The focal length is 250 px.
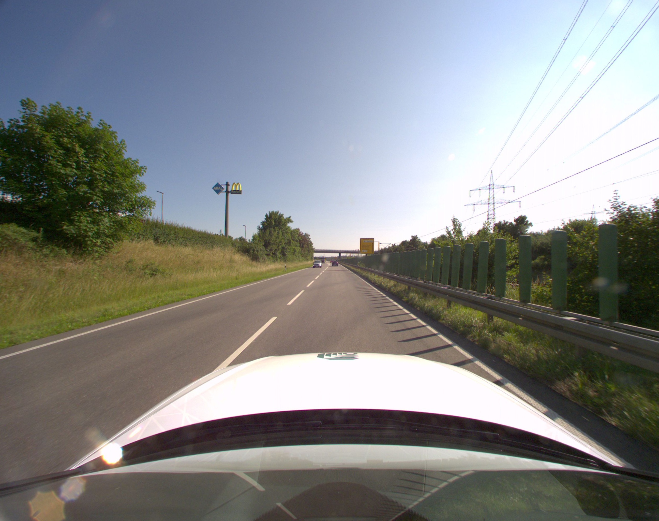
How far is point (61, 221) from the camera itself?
10.5m

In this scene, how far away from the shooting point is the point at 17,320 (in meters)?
6.11

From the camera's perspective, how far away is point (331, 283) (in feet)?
53.7

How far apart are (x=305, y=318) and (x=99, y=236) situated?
12134 mm

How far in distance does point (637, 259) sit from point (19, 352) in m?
10.8

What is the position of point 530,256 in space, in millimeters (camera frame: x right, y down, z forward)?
(3578, -40, 4490)

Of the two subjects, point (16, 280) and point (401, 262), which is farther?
point (401, 262)

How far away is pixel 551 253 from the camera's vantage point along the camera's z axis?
12.5ft

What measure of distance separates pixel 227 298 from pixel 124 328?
4468 mm

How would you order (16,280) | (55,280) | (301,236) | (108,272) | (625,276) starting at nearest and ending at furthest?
(625,276) < (16,280) < (55,280) < (108,272) < (301,236)

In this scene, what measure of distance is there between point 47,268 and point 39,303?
9.93 ft

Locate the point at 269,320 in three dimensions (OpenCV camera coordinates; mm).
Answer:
(-1645, 1544, 6323)

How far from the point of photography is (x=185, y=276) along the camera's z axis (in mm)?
15616

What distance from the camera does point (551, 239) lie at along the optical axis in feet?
12.5

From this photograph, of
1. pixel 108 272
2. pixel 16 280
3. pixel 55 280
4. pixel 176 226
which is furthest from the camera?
pixel 176 226

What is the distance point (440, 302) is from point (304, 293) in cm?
586

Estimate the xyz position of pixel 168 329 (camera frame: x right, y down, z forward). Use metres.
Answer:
(-3.73, 1.56, 5.57)

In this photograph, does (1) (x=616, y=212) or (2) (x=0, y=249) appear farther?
(2) (x=0, y=249)

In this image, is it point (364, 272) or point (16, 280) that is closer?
point (16, 280)

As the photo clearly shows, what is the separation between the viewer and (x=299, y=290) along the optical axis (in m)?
12.6

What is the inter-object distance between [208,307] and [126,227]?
338 inches

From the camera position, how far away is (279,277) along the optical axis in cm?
2291

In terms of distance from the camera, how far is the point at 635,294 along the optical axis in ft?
13.8
